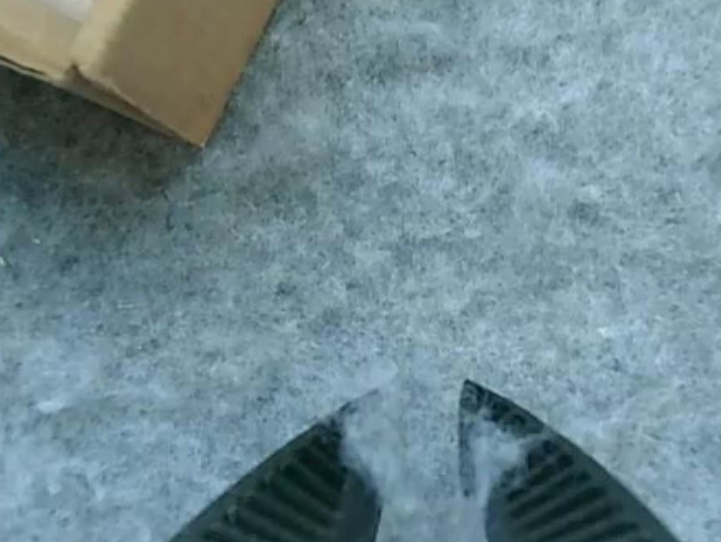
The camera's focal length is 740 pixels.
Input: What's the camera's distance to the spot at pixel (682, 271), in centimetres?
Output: I'd say 12.7 cm.
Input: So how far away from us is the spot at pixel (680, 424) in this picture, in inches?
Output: Estimated at 4.9 in.
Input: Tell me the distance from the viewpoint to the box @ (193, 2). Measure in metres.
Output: Around 0.126 m.
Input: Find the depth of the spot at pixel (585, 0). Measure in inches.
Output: About 5.3 in from the camera.
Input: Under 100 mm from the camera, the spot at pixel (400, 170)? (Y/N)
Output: N.
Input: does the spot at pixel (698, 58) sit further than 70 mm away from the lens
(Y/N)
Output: Y.
